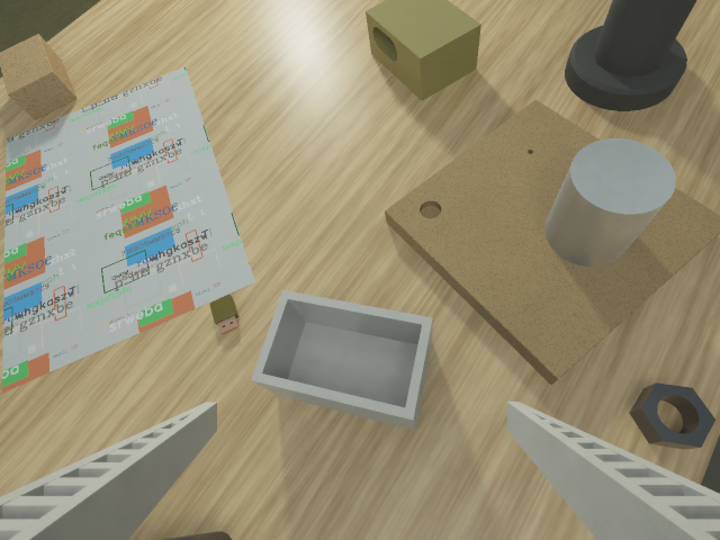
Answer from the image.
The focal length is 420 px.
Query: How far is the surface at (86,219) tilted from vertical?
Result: Roughly 90°.
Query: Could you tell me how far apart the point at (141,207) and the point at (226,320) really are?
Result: Roughly 15.6 centimeters.
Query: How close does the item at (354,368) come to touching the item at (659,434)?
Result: Roughly 12.2 centimeters.
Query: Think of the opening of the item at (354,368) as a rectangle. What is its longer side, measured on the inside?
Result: Roughly 8.6 centimeters.
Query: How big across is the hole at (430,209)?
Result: Roughly 1.6 centimeters.
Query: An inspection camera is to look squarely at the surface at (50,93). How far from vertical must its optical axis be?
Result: Roughly 90°.
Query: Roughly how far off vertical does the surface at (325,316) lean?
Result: Roughly 0°.
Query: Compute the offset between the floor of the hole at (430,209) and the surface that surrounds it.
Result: Roughly 0.7 centimeters.
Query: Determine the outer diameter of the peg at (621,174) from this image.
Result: Roughly 5.4 centimeters.
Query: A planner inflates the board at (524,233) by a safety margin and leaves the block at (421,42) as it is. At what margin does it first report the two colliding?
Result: Roughly 7.6 centimeters.
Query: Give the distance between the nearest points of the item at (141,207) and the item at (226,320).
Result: Roughly 0.5 centimeters.
